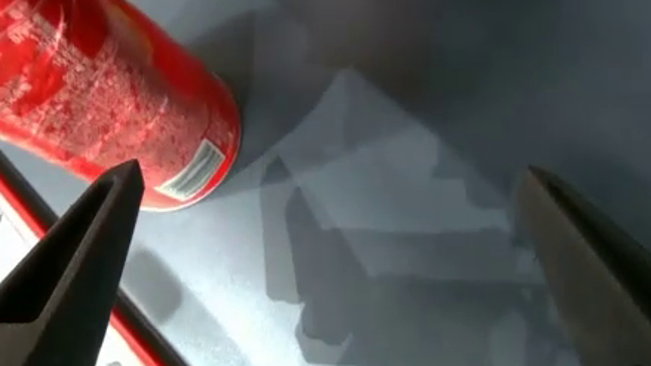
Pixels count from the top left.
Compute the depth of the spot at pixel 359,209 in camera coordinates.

20.7 cm

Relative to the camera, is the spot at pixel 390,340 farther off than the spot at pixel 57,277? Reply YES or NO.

YES

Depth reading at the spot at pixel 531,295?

19.6 cm

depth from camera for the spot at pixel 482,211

20.4 cm

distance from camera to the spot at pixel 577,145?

20.6 cm

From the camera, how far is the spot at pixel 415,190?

20.8 cm

